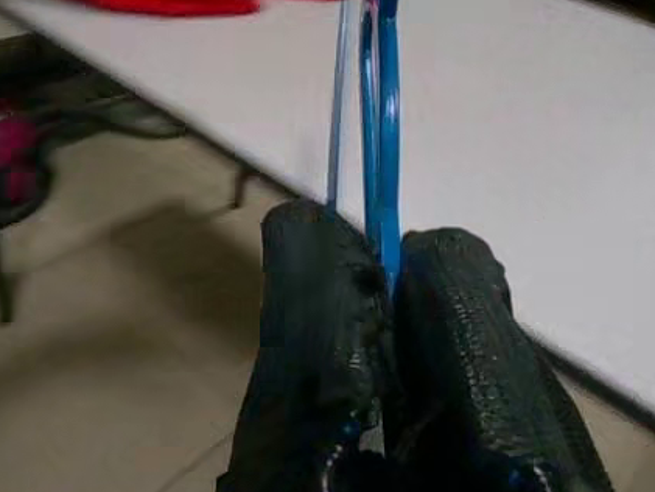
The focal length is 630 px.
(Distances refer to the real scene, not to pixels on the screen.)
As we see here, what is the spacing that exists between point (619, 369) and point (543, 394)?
0.957 feet

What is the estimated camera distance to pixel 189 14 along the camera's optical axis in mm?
600

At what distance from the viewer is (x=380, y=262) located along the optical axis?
0.09 m

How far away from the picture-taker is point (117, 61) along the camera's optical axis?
1.702 ft

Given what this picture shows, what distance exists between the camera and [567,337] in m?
0.34

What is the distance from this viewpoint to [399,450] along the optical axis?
6.5 centimetres

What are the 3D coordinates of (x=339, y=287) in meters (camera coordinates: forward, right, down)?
(0.072, 0.001, 0.005)

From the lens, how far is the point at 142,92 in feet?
1.58

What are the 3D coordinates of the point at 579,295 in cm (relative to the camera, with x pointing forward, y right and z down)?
(36.2, 14.4, 2.8)

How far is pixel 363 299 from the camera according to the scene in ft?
0.23

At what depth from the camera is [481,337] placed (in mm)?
69

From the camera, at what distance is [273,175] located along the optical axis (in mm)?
413

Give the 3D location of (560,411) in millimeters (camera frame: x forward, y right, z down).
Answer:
(63, 23, 16)

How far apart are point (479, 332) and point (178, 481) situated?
97.1 centimetres

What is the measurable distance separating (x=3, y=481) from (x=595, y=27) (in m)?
1.03
